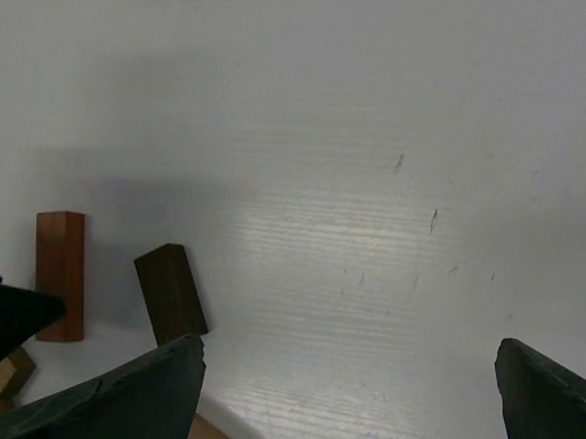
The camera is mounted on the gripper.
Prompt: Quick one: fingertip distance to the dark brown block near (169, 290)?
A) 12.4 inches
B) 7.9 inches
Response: B)

